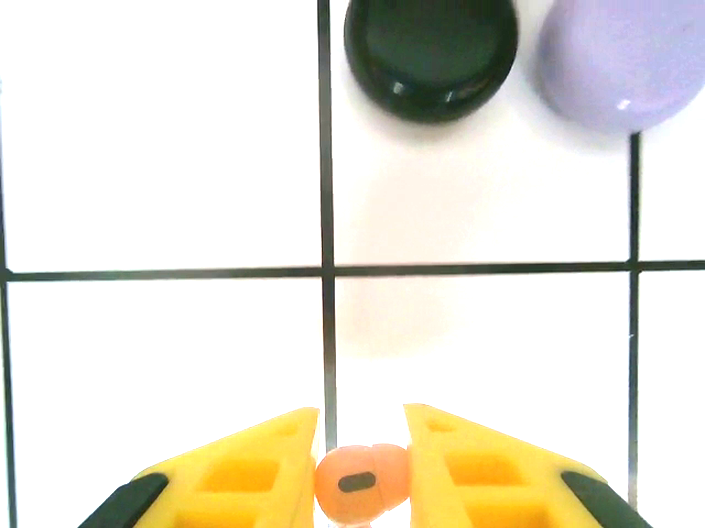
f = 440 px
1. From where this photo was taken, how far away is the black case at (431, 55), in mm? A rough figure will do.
119 millimetres.
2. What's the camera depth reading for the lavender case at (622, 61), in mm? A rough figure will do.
119 millimetres.
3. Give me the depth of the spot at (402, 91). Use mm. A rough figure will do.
120 millimetres.
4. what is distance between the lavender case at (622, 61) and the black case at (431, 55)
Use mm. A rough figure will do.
53 millimetres.
